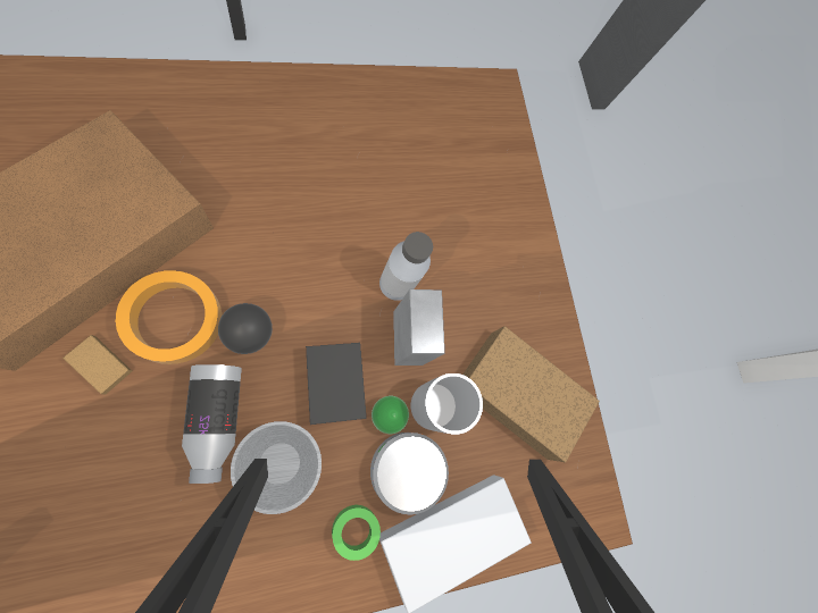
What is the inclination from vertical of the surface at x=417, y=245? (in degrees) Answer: 90
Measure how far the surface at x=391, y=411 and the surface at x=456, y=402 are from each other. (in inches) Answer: 3.6
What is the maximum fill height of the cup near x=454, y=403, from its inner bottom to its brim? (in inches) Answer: 3.1
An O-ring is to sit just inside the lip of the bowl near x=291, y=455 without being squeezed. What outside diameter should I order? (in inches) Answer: 3.3
